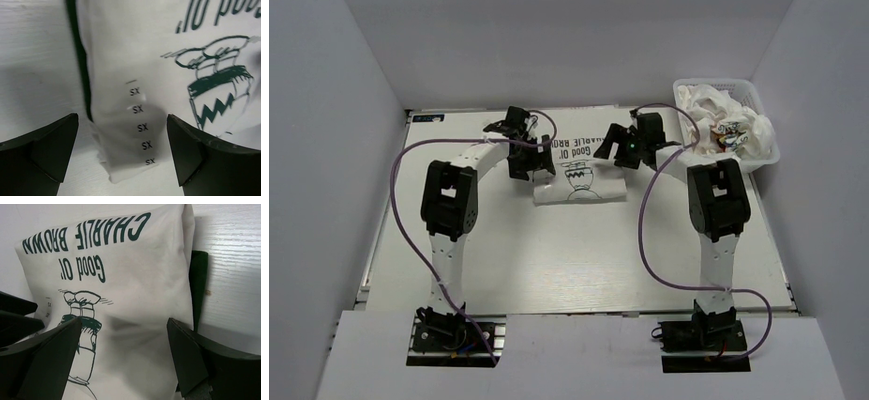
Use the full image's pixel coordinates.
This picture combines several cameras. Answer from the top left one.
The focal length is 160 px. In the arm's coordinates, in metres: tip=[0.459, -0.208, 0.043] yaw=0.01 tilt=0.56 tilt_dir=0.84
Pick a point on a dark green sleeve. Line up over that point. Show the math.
Dark green sleeve: at (81, 65)
Spot straight below the gripper: (121, 117)
Gap right in the picture ≈ -0.027 m
Gap up in the picture ≈ 0.046 m
Picture right, in the arm's axes = (cos(yaw), sin(yaw)) = (cos(0.01), sin(0.01)) = (1.000, 0.010)
Picture up, in the arm's axes = (-sin(yaw), cos(yaw)) = (-0.010, 1.000)
Move = gap right * picture right + gap up * picture up = -0.027 * (1.000, 0.010) + 0.046 * (-0.010, 1.000) = (-0.027, 0.046) m
New position = tip + move = (0.459, -0.208) + (-0.027, 0.046) = (0.432, -0.162) m
Distance to move = sqrt((-0.027)^2 + 0.046^2) = 0.053 m
Lined up to begin with (within 0.02 m)? 0.053 >= 0.02, so no
